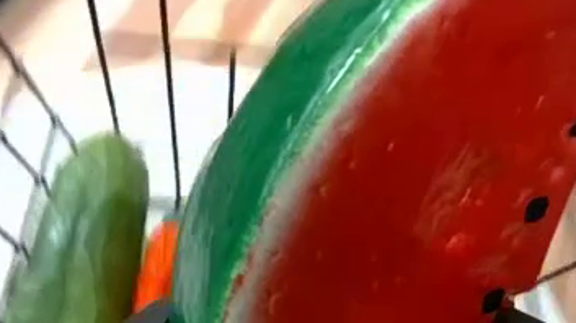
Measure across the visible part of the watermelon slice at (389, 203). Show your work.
Actual size ≈ 5.7 cm
Opposite edges: (223, 134), (540, 266)
Size in the image = sqrt((540 - 223)^2 + (266 - 134)^2) = 343 px
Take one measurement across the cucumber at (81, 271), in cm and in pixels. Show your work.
Actual size ≈ 4.1 cm
Opposite edges: (24, 258), (134, 284)
Size in the image = sqrt((134 - 24)^2 + (284 - 258)^2) = 113 px
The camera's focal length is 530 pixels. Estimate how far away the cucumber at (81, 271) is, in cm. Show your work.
Distance from the camera = focal length * actual size / size in the image = 530 * 4.1 / 113 = 19.2 cm
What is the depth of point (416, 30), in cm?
6.6
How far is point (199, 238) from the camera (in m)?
0.083
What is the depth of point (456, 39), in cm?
6.7
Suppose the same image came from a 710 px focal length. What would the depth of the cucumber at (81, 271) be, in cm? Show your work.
Distance from the camera = focal length * actual size / size in the image = 710 * 4.1 / 113 = 25.8 cm
